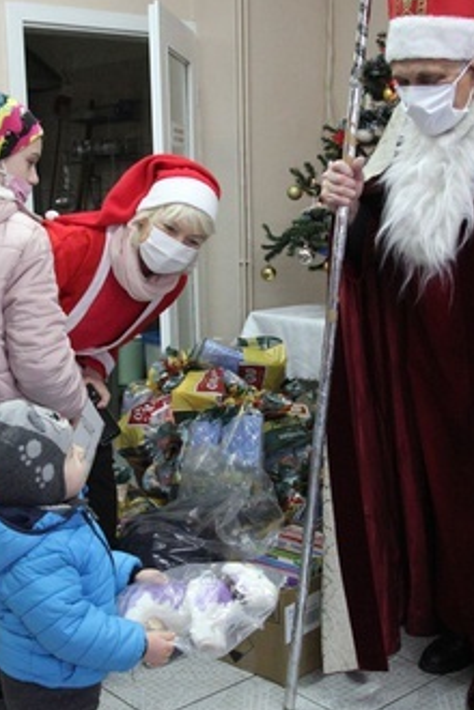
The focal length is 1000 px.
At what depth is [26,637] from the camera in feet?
5.27

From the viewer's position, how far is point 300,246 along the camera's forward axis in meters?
3.91

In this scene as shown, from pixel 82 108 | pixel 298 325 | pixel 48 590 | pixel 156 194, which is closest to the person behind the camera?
pixel 48 590

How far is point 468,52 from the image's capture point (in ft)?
7.14

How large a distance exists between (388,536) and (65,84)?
3.92 meters

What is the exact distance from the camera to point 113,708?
238cm

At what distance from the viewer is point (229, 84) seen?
14.3ft

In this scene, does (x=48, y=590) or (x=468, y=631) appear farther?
(x=468, y=631)

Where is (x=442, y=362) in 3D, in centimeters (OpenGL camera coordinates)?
(48, -2, -234)

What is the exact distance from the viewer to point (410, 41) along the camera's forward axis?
2.18m

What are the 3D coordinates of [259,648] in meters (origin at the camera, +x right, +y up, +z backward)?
(0.06, -0.74, -2.52)

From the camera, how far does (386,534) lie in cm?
247

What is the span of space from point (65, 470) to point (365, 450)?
1027 millimetres

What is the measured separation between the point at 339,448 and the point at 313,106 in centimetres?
256

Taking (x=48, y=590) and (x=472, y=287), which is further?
(x=472, y=287)

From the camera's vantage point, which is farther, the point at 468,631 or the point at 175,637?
the point at 468,631

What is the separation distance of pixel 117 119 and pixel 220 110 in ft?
4.18

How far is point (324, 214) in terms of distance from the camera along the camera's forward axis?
3.73 m

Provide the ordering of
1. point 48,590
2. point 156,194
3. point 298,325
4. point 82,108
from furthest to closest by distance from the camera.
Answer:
point 82,108
point 298,325
point 156,194
point 48,590

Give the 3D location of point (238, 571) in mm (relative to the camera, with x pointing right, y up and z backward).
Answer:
(2, -399, -1839)

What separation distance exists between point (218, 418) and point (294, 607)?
0.84 meters

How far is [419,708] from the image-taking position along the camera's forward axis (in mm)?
2355

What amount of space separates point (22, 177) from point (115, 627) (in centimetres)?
102
